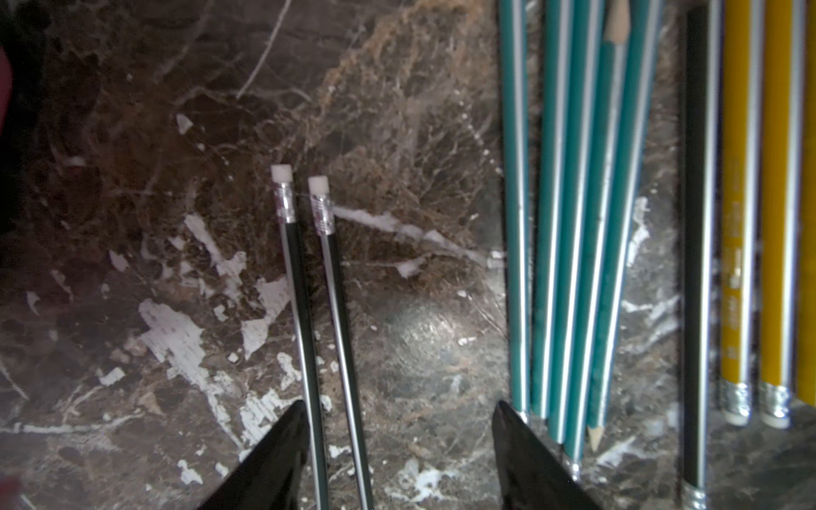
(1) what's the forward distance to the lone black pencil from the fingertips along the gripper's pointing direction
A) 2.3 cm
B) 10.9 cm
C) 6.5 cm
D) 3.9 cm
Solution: A
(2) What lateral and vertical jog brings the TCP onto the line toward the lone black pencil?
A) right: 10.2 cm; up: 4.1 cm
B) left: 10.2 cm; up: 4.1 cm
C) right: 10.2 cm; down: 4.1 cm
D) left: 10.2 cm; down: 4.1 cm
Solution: A
